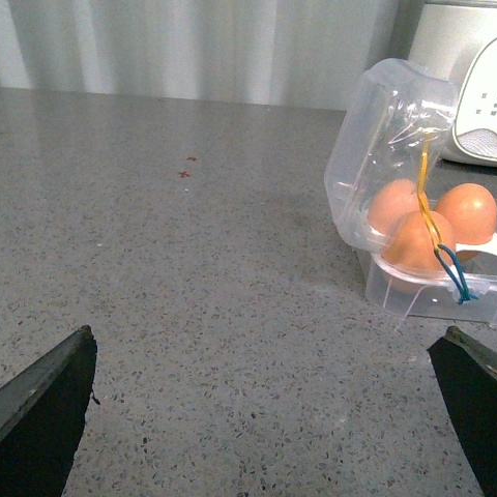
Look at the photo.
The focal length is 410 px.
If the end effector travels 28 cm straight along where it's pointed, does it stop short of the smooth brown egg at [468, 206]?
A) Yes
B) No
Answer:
B) No
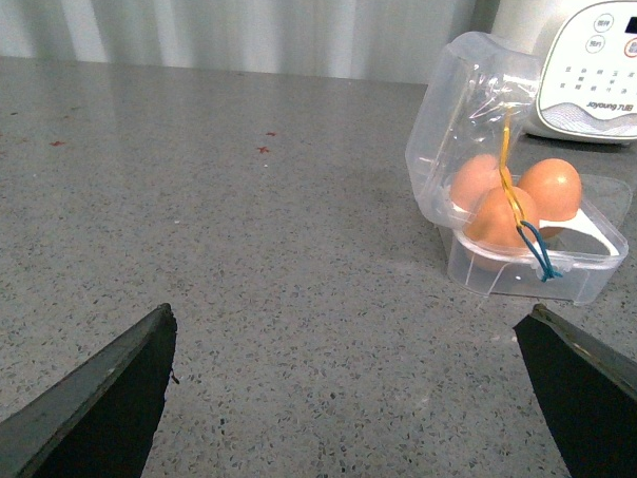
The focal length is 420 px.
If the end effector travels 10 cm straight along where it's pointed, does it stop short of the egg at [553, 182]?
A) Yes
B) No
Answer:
A) Yes
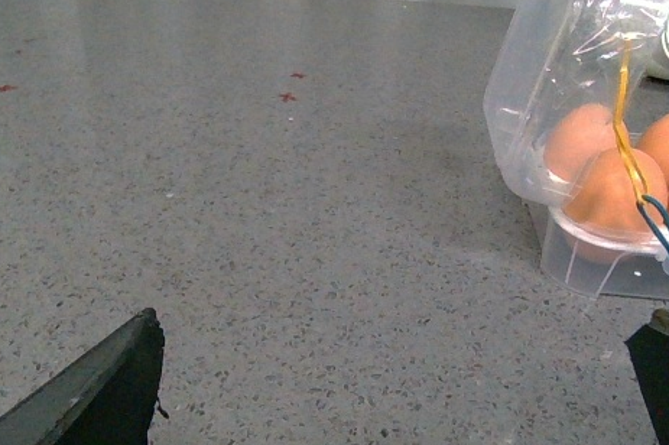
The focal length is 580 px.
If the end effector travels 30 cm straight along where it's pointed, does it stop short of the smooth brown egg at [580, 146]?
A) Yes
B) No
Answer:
B) No
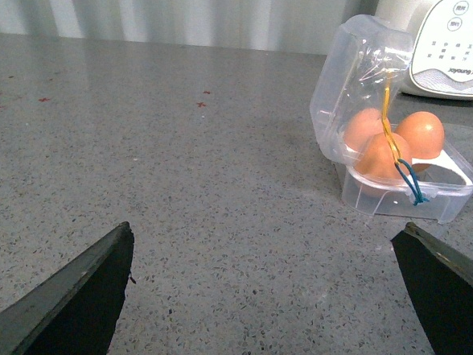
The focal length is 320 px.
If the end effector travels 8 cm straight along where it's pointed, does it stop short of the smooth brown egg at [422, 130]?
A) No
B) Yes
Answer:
B) Yes
